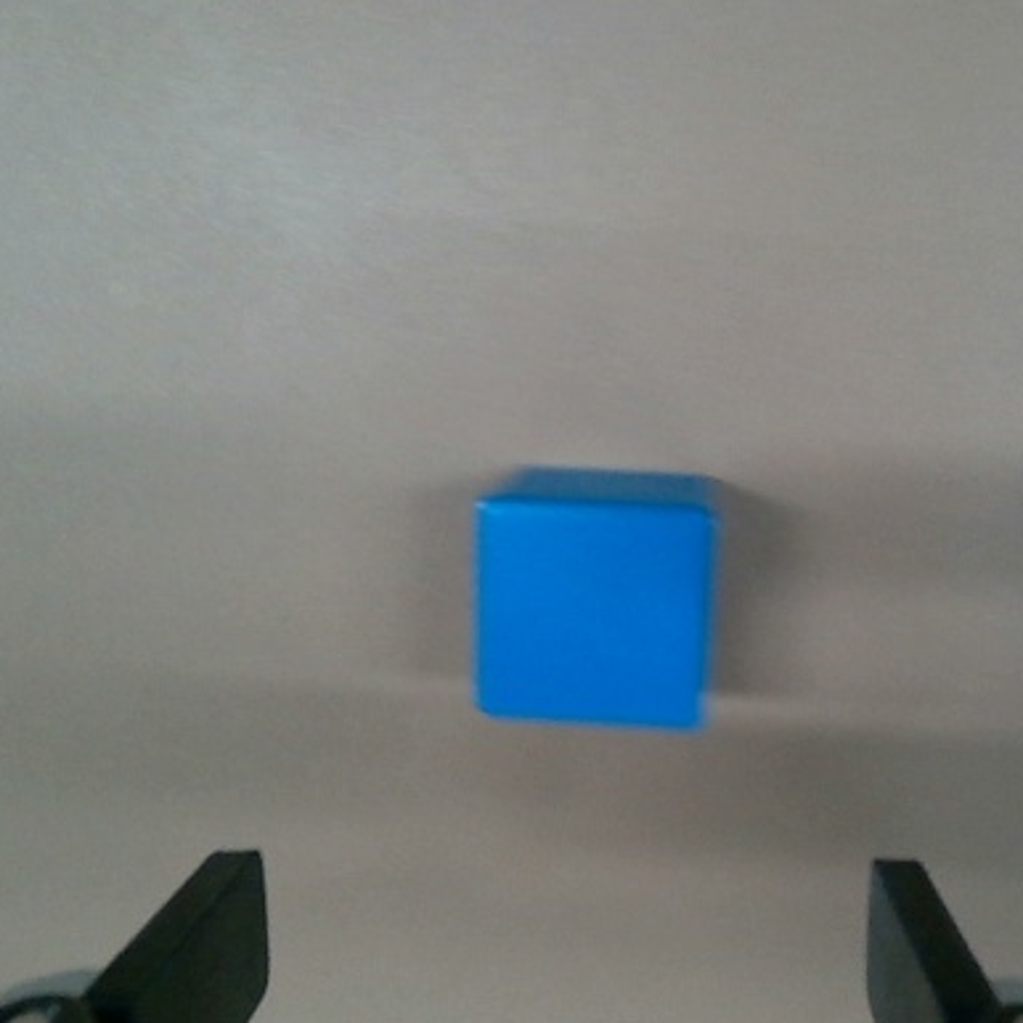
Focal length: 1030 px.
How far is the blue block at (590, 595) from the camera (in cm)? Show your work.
Physical size ≈ 5.1 cm
Opposite edges: (477, 589), (712, 603)
Size in pixels = √((712 - 477)² + (603 - 589)²) = 235 px
Distance from the camera = focal length · physical size / size in pixels = 1030 · 5.1 / 235 = 22.4 cm
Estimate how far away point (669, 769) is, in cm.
27.6
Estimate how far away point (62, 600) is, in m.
0.276
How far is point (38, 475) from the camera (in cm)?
27.0
